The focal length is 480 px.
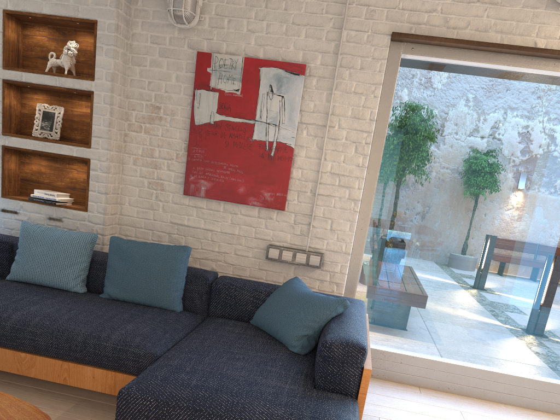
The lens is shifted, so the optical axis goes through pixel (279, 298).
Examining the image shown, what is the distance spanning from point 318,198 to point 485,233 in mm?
1173

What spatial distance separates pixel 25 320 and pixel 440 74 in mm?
2926

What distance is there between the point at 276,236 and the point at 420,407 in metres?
1.53

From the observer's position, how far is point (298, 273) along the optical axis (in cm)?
344

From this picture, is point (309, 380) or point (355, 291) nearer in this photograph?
point (309, 380)

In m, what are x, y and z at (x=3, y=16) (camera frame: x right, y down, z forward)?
(-1.87, -1.91, 3.22)

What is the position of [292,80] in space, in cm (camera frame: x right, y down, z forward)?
(8, -144, 314)

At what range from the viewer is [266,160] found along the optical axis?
3.28 m

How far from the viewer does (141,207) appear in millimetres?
3526

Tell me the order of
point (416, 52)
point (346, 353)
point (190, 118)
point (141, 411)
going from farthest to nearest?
point (190, 118) > point (416, 52) > point (346, 353) > point (141, 411)

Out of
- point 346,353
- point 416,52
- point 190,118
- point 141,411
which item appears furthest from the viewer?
point 190,118

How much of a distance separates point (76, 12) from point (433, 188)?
2645mm

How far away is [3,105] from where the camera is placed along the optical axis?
335 cm

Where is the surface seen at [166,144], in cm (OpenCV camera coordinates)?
(-81, -110, 340)

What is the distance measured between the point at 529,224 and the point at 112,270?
9.09 ft

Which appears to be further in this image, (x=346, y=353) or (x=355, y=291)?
(x=355, y=291)

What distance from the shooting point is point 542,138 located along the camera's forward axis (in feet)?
10.2

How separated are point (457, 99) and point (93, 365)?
2771mm

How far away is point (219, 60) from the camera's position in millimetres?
3186

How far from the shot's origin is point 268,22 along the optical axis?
3117 millimetres

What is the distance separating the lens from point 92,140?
3.30m

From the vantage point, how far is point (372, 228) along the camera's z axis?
3386 mm

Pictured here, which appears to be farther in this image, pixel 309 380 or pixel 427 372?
pixel 427 372
